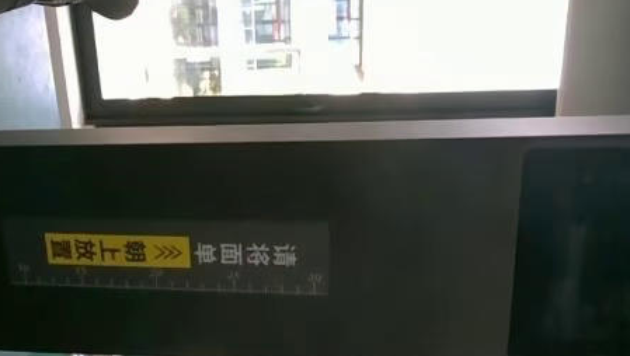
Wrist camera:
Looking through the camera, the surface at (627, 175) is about 12.9in away.
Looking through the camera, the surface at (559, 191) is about 13.0in away.
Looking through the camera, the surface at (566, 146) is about 12.7in away.
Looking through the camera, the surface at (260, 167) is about 12.8in away.
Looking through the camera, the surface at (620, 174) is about 12.9in away.
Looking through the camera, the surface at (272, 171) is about 12.9in away.
